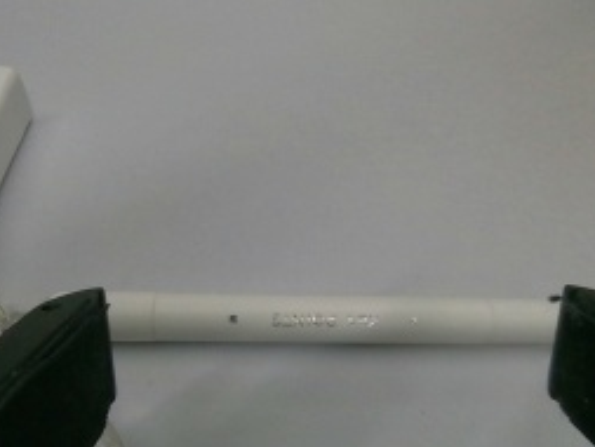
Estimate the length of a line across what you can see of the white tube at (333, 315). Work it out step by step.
Real span ≈ 1.2 cm
Opposite edges: (333, 341), (334, 296)
Apparent span = √((334 - 333)² + (341 - 296)²) = 45 px
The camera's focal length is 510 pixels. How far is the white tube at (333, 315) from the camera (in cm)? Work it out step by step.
Distance = focal length × real span / apparent span = 510 × 1.2 / 45 = 13.6 cm
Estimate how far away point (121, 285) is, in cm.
14.5
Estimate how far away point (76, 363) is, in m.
0.075
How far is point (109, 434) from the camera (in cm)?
12.1
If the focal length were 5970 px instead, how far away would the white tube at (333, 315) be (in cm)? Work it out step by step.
Distance = focal length × real span / apparent span = 5970 × 1.2 / 45 = 159.2 cm
